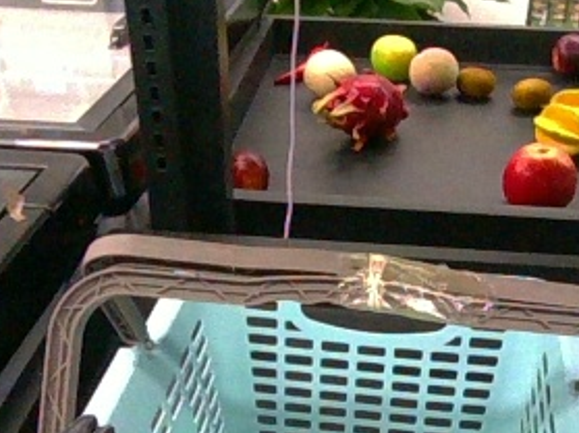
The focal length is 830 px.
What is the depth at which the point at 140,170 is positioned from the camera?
0.948 meters

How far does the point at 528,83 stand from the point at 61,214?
3.005 ft

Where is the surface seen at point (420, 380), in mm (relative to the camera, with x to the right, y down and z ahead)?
(102, 123, 626)

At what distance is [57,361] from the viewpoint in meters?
0.391

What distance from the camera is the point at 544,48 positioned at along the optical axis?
5.232 feet

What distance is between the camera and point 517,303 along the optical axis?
0.366 metres

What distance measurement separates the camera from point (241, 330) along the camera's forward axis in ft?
2.079

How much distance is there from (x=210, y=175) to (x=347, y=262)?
56.1 centimetres

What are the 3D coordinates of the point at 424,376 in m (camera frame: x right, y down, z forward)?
(0.105, 0.120, 0.624)

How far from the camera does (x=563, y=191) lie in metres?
1.079

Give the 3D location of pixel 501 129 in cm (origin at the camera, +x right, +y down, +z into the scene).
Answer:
(35.3, -14.9, 135.7)

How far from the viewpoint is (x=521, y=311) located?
36.6cm

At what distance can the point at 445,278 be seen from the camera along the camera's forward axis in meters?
0.369

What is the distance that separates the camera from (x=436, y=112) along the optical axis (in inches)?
56.18
